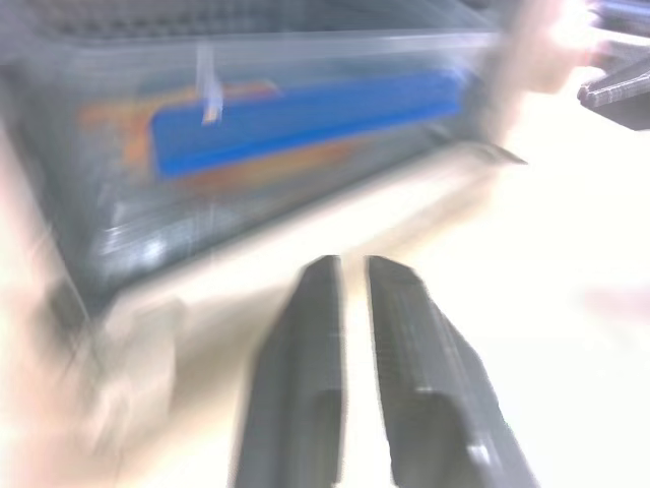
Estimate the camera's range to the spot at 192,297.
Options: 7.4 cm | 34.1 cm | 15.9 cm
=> 15.9 cm
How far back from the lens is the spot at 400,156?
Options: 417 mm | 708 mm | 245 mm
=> 245 mm
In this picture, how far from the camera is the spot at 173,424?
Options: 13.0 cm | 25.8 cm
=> 13.0 cm
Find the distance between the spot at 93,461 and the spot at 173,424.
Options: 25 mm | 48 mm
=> 25 mm
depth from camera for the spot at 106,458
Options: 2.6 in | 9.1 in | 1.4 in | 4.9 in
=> 4.9 in
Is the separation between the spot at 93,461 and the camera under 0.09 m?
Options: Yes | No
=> No
